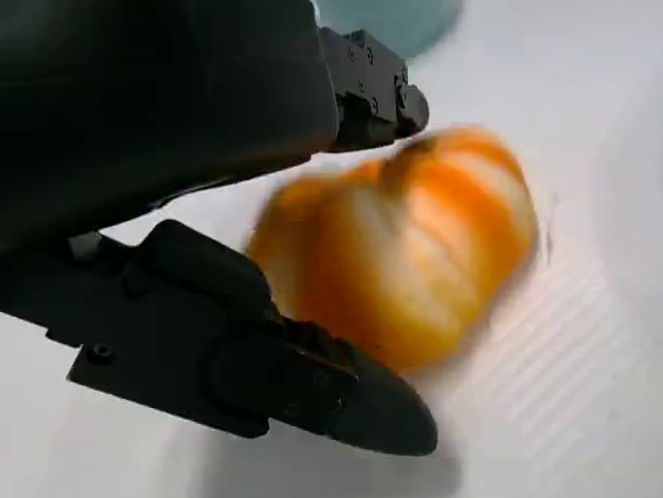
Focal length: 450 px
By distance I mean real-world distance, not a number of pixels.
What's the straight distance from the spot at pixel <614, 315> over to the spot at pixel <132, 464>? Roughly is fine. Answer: 19 centimetres
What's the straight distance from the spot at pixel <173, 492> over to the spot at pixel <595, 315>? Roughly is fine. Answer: 16 centimetres
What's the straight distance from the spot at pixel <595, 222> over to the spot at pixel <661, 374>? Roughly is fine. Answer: 6 centimetres
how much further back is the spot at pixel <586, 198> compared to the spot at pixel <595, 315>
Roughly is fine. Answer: 3 centimetres
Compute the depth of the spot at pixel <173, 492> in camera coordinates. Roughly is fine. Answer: 17 centimetres
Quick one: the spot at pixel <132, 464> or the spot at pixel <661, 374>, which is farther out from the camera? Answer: the spot at pixel <132, 464>
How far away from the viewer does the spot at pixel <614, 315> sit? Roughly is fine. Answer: 13 centimetres
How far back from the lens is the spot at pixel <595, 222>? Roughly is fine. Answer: 15 centimetres
